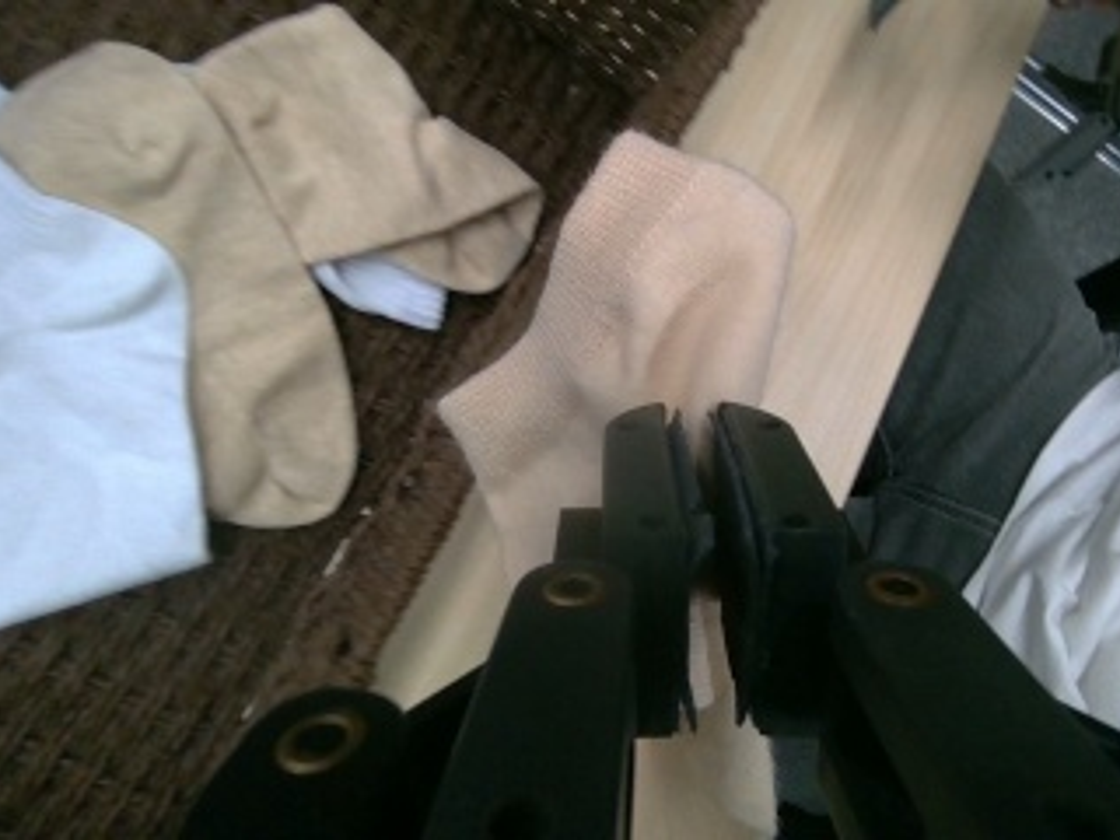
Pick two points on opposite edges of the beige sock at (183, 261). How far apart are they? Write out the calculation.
Actual span ≈ 16.6 cm
Edge pixels: (63, 60), (330, 508)
Span in the image = √((330 - 63)² + (508 - 60)²) = 522 px
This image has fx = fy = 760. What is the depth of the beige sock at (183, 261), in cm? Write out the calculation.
Depth = focal length · actual span / span in the image = 760 · 16.6 / 522 = 24.2 cm
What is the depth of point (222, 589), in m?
0.26
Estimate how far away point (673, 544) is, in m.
0.08
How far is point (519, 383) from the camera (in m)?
0.15
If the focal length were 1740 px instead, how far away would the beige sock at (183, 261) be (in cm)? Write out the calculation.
Depth = focal length · actual span / span in the image = 1740 · 16.6 / 522 = 55.3 cm
